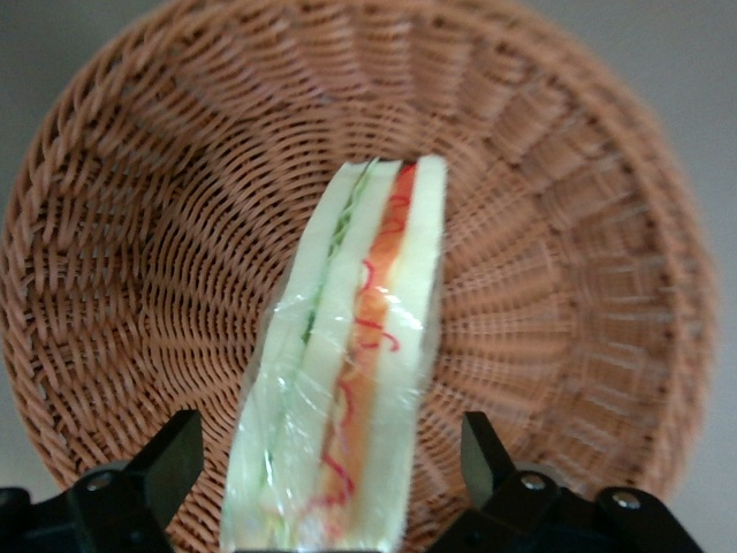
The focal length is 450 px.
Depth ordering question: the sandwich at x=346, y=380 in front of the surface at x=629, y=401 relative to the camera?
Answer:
Yes.
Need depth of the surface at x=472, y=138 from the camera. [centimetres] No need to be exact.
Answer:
19 centimetres, roughly.
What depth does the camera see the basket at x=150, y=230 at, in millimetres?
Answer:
I'd say 217 millimetres.
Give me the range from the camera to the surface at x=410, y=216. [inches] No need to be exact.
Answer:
7 inches.
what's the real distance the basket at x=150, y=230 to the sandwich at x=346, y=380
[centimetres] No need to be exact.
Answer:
~13 centimetres
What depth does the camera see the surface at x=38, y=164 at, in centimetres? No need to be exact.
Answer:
17 centimetres.
